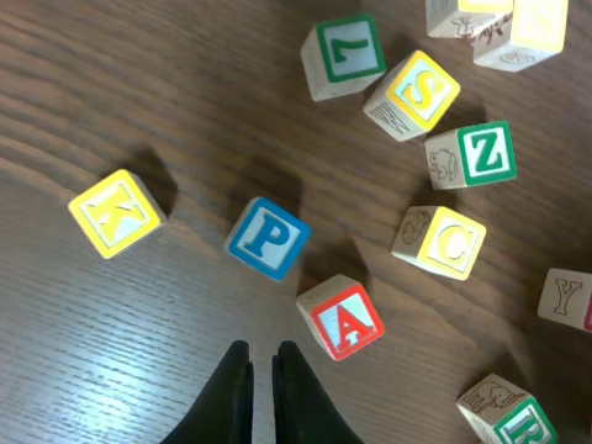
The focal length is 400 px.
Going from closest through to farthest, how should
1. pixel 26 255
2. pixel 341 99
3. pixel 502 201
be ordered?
1. pixel 26 255
2. pixel 341 99
3. pixel 502 201

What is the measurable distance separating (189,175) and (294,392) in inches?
6.26

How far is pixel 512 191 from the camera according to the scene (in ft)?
0.82

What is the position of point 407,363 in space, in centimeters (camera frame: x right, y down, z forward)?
(6.3, 8.1, 23.6)

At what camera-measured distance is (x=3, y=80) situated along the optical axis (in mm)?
186

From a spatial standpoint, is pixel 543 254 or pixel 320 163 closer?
pixel 320 163

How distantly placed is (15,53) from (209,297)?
158mm

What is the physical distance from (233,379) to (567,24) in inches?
11.54

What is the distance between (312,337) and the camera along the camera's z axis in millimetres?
224

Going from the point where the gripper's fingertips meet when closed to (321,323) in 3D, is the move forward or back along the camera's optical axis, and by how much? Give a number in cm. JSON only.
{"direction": "forward", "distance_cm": 9.8}

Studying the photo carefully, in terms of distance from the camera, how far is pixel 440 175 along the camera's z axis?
0.23 metres

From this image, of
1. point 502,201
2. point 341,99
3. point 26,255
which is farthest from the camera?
point 502,201

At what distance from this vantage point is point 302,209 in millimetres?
221

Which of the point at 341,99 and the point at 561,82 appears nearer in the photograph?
the point at 341,99

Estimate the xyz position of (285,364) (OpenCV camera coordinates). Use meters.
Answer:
(-0.002, 0.028, 0.080)

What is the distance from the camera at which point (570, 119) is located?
0.843 feet

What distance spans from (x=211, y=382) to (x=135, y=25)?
7.72 inches

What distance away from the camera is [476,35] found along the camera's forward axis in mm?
237

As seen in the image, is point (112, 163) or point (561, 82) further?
point (561, 82)

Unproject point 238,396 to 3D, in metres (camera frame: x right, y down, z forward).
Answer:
(-0.010, 0.030, 0.068)

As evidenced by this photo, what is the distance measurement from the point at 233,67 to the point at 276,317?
0.14 metres

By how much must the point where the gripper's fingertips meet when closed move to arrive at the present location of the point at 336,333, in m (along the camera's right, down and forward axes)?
(0.029, 0.020, 0.100)

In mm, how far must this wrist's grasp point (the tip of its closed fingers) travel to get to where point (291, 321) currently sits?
128

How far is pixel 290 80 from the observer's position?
218mm

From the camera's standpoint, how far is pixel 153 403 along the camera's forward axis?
0.20m

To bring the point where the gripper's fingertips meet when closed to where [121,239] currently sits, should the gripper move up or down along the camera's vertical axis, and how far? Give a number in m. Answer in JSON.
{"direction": "up", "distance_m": 0.026}

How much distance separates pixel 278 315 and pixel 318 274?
0.03 m
